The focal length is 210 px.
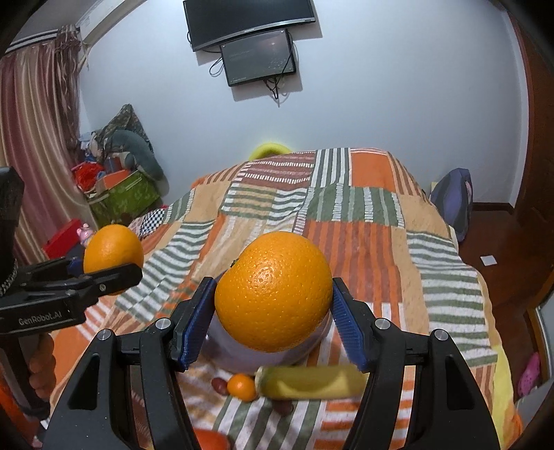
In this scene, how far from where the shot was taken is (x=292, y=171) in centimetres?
56.4

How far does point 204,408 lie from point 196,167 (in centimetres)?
150.7

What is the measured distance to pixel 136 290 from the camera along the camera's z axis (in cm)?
34.9

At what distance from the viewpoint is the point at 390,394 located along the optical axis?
0.129 feet

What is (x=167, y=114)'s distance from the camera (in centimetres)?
121.9

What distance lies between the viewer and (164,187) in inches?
62.94

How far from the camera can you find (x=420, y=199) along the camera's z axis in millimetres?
413

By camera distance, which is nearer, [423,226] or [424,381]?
[424,381]

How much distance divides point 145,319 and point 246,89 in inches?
49.31

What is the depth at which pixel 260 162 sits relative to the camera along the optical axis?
0.607 meters

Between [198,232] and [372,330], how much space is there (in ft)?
1.588

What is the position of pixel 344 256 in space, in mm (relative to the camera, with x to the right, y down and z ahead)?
(123, 45, 345)

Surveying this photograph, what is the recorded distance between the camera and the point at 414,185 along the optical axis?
45.6cm

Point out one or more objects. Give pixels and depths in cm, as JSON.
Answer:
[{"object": "yellow-green fruit", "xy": [311, 381], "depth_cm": 16.2}, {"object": "bag", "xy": [451, 196], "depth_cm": 91.3}, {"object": "patchwork striped cloth", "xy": [345, 225], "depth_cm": 39.0}, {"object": "purple plate", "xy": [242, 356], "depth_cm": 22.8}]

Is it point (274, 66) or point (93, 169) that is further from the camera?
point (93, 169)

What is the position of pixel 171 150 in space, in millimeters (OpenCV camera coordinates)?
(-742, -586, 1394)

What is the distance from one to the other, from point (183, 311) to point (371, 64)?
4.418 feet
